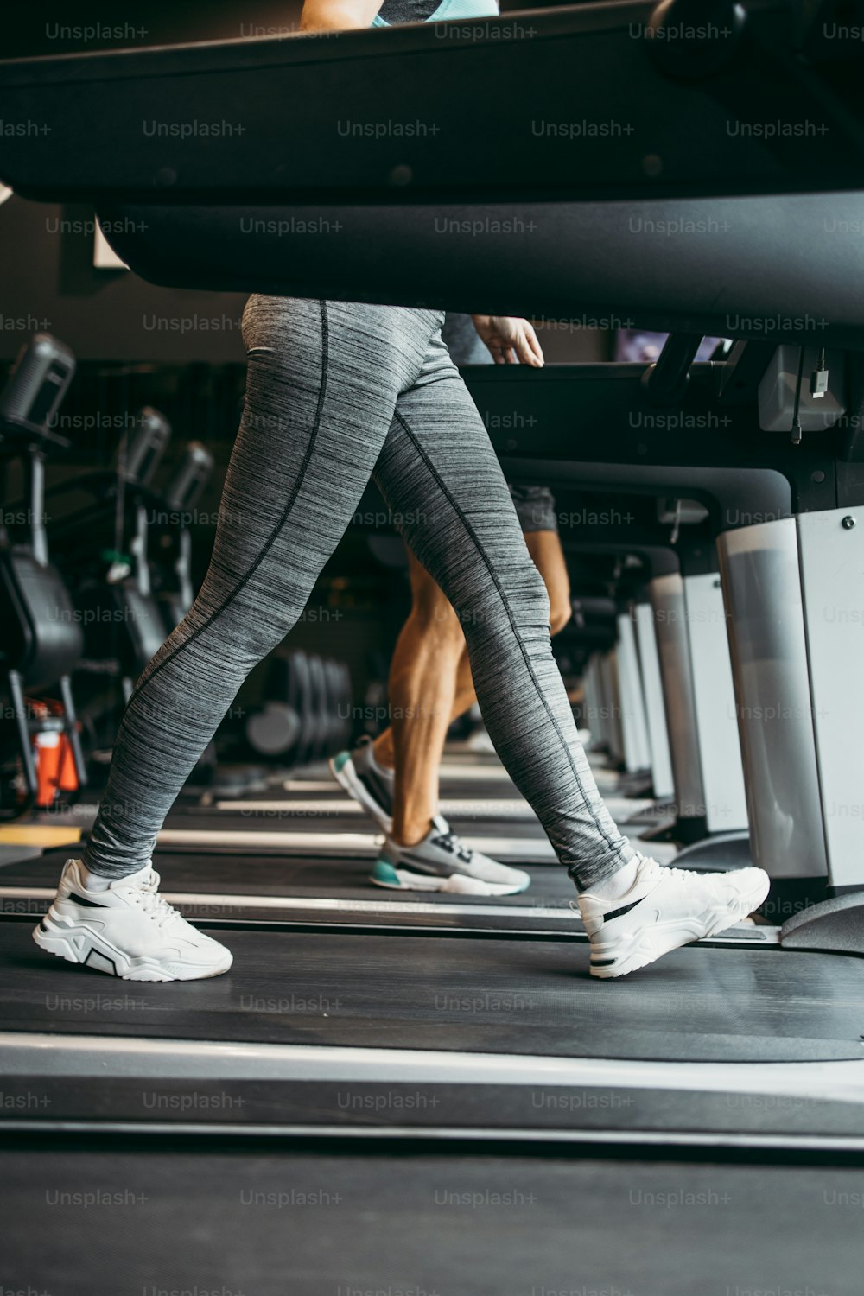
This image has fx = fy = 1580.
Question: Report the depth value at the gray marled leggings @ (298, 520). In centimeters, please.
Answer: 209.6 centimeters.

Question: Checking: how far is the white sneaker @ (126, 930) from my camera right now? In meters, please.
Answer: 2.156 meters.

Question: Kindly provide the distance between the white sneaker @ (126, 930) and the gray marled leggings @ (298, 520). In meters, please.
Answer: 0.606 meters.

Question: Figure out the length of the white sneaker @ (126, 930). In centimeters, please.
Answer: 25.7 centimeters.

